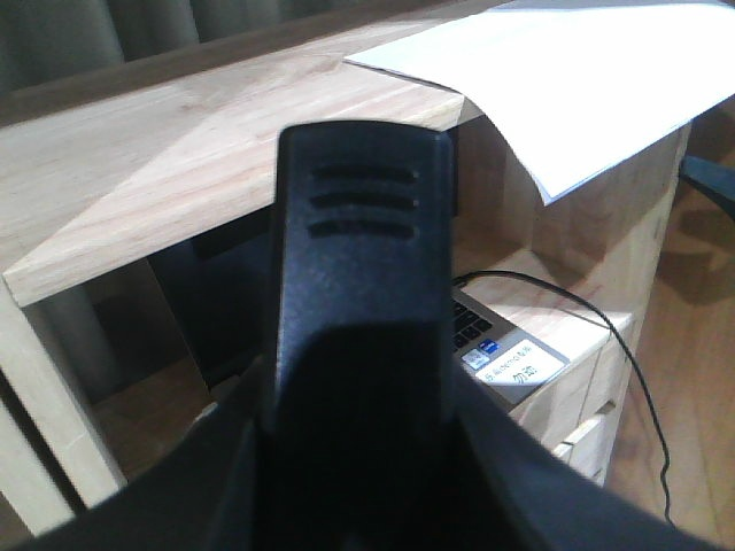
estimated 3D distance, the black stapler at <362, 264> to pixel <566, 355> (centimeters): 56.8
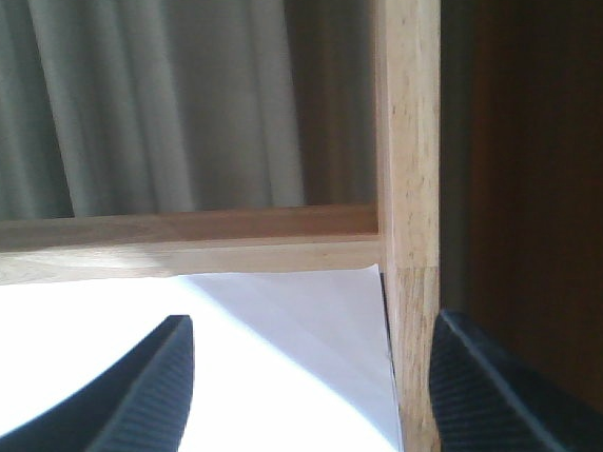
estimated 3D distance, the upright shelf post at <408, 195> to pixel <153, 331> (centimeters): 11.4
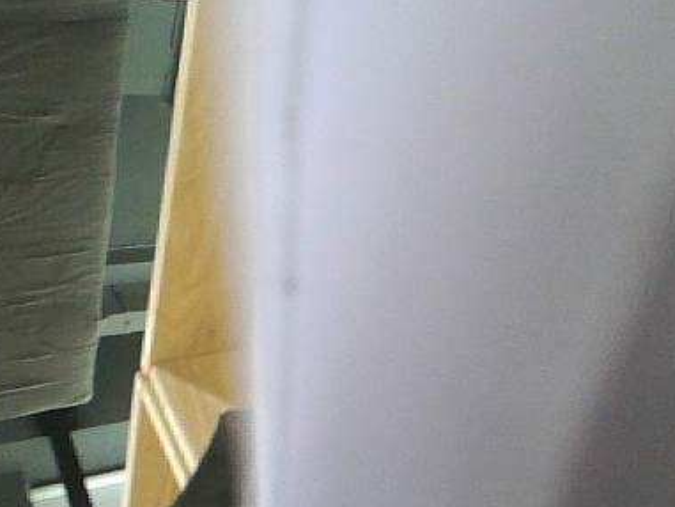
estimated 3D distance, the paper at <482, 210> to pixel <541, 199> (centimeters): 0.5
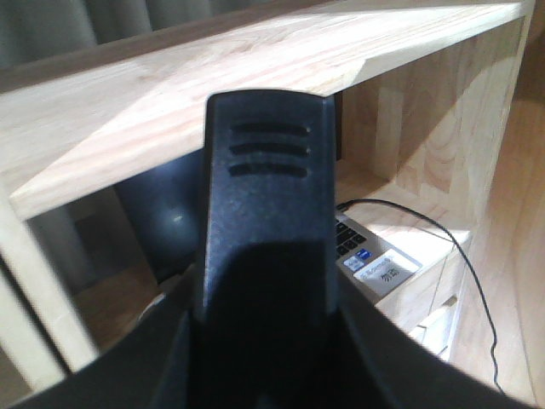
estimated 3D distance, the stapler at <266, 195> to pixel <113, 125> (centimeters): 23.2
